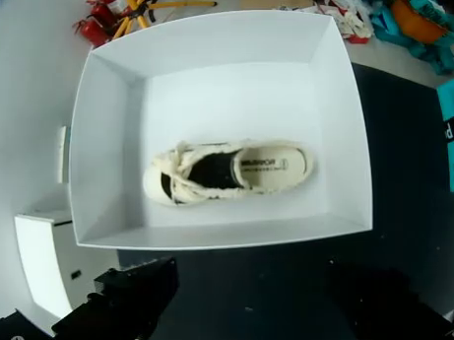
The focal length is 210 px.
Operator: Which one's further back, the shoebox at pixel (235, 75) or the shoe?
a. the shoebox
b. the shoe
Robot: a
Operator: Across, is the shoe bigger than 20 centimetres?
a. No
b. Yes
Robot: a
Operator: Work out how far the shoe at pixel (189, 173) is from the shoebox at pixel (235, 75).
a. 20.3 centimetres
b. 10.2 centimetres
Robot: a
